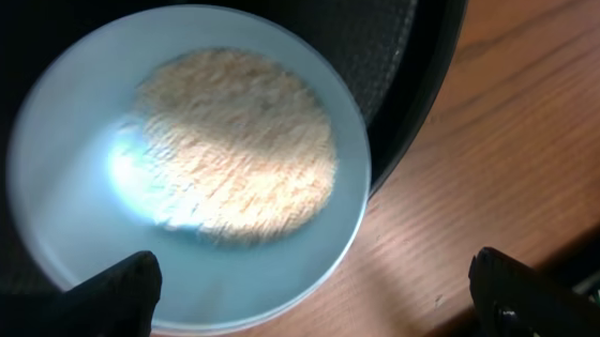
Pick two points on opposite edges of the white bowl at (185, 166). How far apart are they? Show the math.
Physical size ≈ 11.7 cm
Edges: (29, 96), (352, 236)
Size in pixels = √((352 - 29)² + (236 - 96)²) = 352 px
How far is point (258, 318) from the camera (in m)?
0.137
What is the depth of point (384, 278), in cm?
20.2
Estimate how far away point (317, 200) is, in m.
0.155
